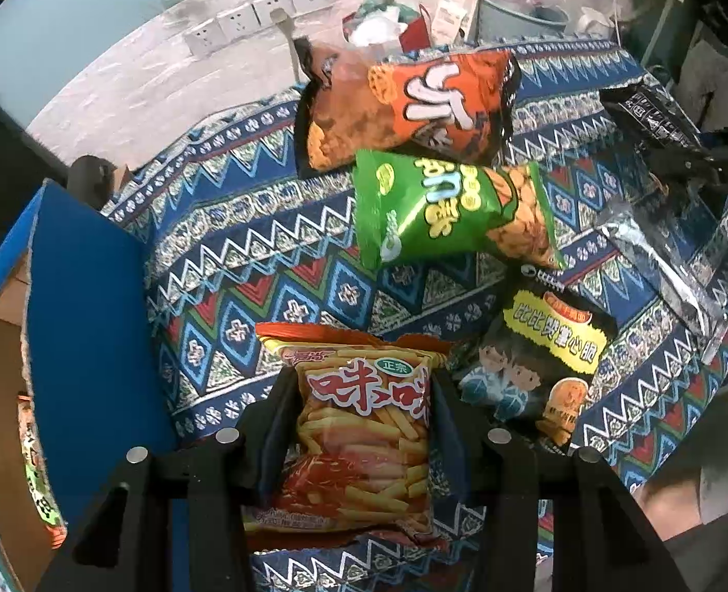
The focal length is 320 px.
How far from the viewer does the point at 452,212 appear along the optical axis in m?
0.156

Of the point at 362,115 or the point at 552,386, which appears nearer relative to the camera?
the point at 552,386

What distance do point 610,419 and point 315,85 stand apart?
281mm

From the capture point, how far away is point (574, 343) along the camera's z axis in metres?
0.146

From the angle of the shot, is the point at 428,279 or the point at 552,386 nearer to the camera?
the point at 552,386

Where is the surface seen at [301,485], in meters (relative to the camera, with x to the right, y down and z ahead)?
(-0.018, 0.056, 0.080)

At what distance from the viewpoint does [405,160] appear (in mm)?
166

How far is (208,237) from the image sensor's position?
19.6 cm

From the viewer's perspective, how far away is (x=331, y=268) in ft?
0.644

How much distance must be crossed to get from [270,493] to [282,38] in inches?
33.14

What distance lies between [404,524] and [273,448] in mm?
48

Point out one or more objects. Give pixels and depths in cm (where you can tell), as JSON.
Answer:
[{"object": "patterned tablecloth", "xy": [259, 253], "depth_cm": 19.7}, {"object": "orange bag", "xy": [409, 109], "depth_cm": 15.8}, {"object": "blue cardboard box", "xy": [78, 332]}, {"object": "silvery wrapper", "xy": [659, 265]}, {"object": "green bag", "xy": [445, 207], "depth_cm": 15.4}]

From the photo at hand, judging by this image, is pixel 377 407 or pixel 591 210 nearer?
pixel 377 407

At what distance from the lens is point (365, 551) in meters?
0.134

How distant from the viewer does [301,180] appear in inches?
8.58

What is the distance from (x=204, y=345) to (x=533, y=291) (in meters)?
0.201

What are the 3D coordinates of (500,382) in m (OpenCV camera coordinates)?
(0.070, 0.044, 0.148)

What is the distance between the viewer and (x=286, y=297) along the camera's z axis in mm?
188
